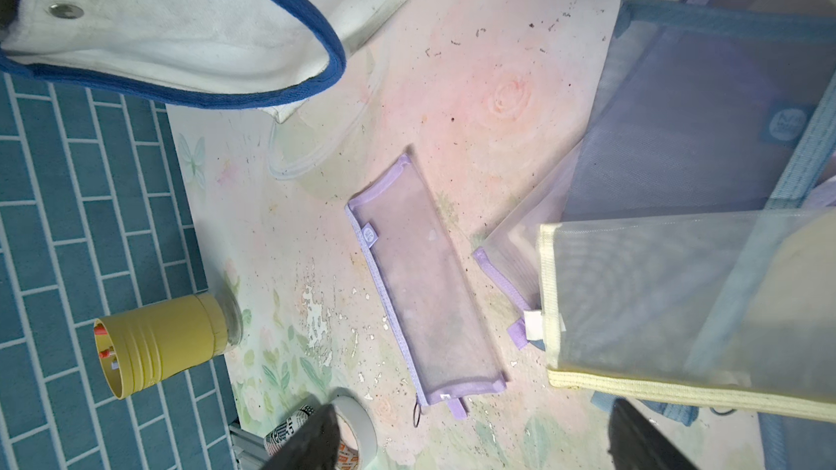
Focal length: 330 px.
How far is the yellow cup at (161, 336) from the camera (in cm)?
47.5
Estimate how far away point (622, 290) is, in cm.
22.0
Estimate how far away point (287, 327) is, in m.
0.510
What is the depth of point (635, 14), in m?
0.209
